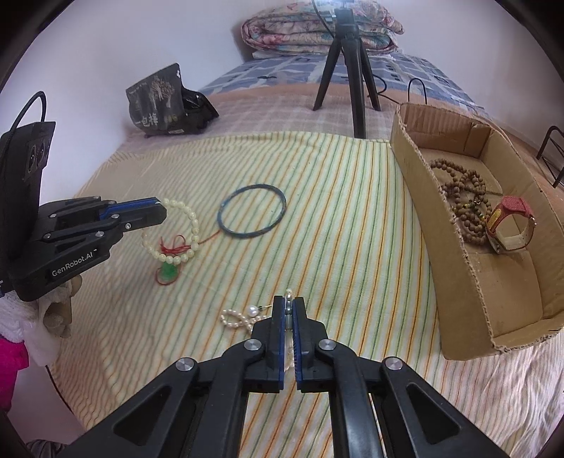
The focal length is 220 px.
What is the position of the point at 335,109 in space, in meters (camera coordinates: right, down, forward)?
(0.089, -0.234, 0.313)

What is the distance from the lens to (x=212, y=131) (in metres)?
0.34

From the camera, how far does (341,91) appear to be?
1.163 feet

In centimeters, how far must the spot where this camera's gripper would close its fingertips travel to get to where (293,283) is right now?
3.8

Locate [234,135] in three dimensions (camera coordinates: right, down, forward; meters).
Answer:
(-0.078, -0.173, 0.304)

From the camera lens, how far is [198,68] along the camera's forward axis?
1.938 feet

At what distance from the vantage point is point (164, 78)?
0.26 meters

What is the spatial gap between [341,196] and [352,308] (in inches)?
4.25

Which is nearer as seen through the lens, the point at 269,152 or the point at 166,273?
the point at 166,273

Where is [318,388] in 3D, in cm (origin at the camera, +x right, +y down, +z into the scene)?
(1.2, 5.1, 6.4)

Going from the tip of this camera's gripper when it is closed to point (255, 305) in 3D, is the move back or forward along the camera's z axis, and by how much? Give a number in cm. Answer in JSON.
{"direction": "forward", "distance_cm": 3.4}

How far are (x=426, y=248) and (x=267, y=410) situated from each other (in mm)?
181

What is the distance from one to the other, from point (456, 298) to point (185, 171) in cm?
33.2

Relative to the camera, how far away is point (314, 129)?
28.1cm

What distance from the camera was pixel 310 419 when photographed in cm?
11.2

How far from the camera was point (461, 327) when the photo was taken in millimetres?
91

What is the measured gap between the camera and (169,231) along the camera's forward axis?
220mm

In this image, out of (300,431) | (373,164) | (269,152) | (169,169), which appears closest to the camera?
(300,431)

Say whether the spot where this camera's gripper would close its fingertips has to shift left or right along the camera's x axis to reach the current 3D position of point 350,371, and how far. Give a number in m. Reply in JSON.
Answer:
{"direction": "right", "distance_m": 0.021}

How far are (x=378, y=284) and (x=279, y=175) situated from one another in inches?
6.10

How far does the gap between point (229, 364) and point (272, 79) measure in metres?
0.67

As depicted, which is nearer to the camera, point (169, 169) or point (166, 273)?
point (166, 273)

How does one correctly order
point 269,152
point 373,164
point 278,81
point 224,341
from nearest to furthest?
point 224,341 < point 373,164 < point 269,152 < point 278,81

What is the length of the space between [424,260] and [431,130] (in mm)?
181

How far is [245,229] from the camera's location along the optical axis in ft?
0.66

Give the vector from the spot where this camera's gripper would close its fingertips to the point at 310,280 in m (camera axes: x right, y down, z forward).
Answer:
(0.019, -0.009, 0.036)

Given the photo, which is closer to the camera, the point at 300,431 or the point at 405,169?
the point at 300,431
